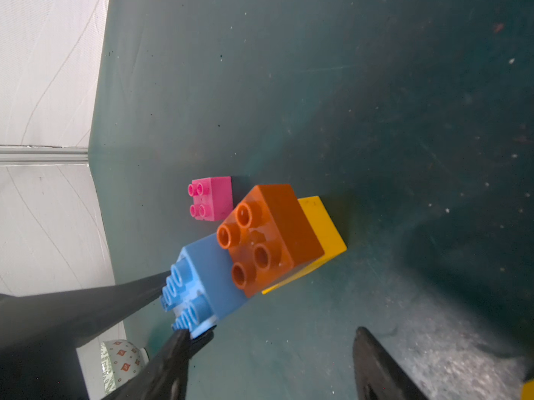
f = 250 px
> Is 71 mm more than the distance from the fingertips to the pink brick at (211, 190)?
nope
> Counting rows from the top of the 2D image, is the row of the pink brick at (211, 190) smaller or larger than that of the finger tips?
smaller
